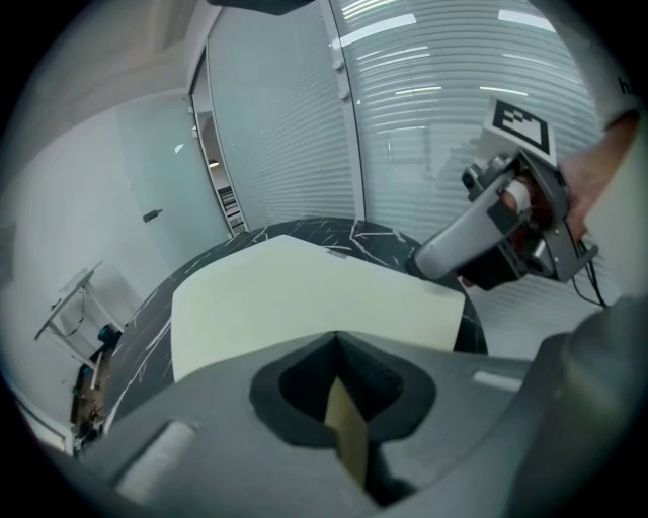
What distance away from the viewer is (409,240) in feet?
1.131

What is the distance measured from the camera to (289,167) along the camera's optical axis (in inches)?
23.60

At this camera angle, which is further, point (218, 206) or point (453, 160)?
point (218, 206)

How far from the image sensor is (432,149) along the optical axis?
0.289 m

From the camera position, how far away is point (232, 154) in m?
0.820

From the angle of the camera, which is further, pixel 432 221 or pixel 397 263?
pixel 432 221

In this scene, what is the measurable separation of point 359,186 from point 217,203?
1.981 metres

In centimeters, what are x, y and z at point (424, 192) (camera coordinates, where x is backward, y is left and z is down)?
(-36.1, -25.9, -17.6)

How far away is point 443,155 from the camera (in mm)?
281

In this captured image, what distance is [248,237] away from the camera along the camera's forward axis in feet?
1.764

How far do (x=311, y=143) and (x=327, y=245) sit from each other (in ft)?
1.298

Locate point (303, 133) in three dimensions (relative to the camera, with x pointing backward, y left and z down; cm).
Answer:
(-46.5, 9.7, -45.5)

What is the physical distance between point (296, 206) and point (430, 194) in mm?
565

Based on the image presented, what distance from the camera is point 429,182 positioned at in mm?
338

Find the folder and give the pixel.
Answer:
(303,303)

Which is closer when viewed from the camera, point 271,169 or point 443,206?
point 443,206

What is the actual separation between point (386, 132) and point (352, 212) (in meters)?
0.279

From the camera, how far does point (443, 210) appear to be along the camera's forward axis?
35.0cm
